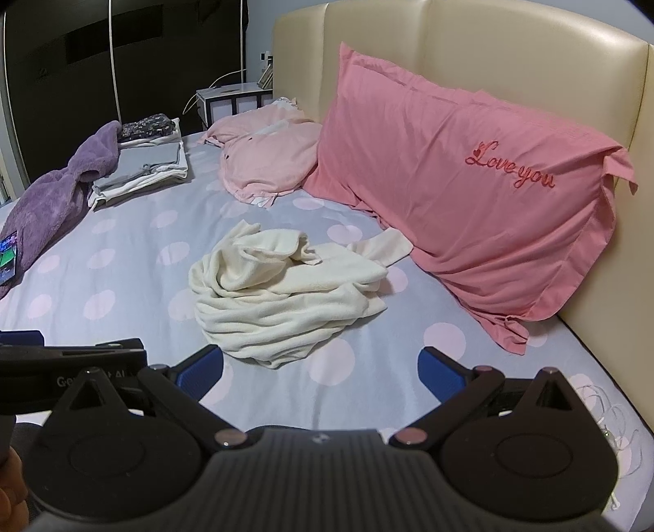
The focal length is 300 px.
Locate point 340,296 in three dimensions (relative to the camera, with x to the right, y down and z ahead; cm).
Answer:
(1.4, 2.4, 41.1)

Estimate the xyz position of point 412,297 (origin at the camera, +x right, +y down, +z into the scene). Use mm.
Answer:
(130, 30, 482)

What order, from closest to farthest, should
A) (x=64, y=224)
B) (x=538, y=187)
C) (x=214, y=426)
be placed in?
(x=214, y=426) < (x=538, y=187) < (x=64, y=224)

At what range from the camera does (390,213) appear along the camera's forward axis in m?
0.61

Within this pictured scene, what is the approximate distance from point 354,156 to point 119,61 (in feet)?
5.08

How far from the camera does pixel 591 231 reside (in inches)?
11.72

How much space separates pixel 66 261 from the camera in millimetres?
500

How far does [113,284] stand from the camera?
0.46 m

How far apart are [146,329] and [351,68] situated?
669mm

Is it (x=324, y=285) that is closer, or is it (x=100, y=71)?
(x=324, y=285)

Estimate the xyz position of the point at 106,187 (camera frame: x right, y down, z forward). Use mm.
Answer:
(-576, -234, 629)

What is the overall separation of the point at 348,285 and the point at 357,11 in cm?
70.4

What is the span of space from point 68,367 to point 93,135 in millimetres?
1015

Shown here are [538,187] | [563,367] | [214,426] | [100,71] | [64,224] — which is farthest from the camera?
[100,71]

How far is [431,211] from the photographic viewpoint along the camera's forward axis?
495 millimetres

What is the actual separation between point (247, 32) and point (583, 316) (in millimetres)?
1942

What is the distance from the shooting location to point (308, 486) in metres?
0.04

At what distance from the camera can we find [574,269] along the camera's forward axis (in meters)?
0.34

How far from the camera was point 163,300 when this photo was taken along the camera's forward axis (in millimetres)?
449

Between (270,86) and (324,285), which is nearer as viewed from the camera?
(324,285)

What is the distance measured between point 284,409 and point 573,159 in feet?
1.50

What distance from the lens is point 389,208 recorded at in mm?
605

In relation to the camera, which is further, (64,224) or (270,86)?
(270,86)
